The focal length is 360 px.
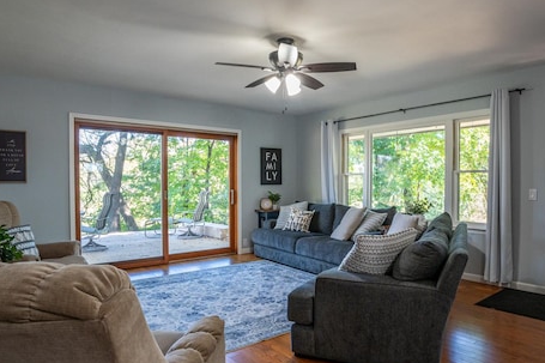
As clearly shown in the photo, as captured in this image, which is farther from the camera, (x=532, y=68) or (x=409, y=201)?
(x=409, y=201)

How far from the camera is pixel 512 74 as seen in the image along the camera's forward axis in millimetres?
3973

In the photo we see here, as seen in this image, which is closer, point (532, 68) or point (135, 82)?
point (532, 68)

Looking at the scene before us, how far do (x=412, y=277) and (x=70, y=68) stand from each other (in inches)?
165

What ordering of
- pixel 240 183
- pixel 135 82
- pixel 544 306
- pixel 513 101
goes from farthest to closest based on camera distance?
1. pixel 240 183
2. pixel 135 82
3. pixel 513 101
4. pixel 544 306

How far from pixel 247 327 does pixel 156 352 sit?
2.14 m

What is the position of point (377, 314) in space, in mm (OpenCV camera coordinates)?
(691, 868, 2247)

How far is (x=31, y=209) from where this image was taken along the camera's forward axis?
4.63 metres

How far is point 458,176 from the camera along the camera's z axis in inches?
179

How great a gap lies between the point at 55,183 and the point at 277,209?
3309mm

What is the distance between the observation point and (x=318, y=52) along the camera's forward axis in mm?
3513

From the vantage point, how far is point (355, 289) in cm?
232

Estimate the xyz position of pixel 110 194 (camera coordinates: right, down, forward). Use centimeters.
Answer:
(-226, 20, 527)

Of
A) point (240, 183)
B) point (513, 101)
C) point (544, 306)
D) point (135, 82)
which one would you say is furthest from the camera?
point (240, 183)

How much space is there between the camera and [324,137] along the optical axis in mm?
6208

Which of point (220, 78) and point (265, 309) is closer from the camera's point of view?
point (265, 309)

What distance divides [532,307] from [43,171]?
5.74m

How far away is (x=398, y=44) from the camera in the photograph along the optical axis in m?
3.28

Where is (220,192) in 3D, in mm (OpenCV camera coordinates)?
(-861, 193, 6234)

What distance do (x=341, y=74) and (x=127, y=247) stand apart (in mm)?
3888

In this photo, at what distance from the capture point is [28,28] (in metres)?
3.16

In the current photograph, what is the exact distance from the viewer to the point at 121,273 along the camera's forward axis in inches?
35.9

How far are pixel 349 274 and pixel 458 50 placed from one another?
2.50 m
